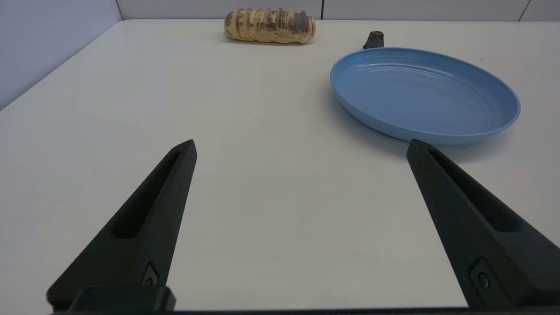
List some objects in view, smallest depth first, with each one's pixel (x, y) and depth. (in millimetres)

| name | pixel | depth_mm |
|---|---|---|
| small black object | [136, 247] | 70 |
| small black object | [497, 258] | 70 |
| blue plastic plate | [407, 94] | 344 |
| small black object | [375, 39] | 437 |
| yellow brown corn cob | [280, 26] | 448 |

